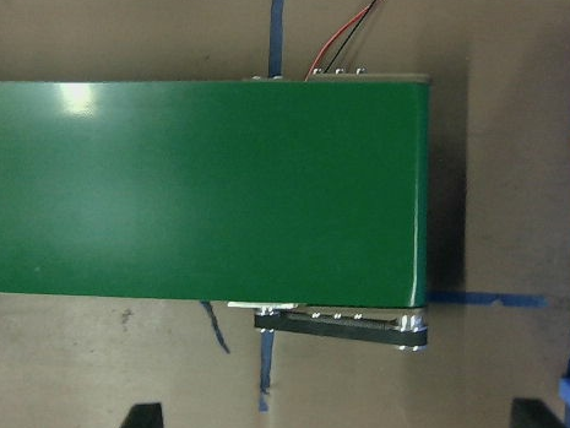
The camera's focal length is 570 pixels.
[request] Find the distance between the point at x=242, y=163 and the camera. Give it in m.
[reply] 0.384
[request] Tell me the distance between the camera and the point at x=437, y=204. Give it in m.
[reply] 0.438
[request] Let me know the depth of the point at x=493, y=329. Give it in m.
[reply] 0.440
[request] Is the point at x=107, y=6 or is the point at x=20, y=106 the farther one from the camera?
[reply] point at x=107, y=6
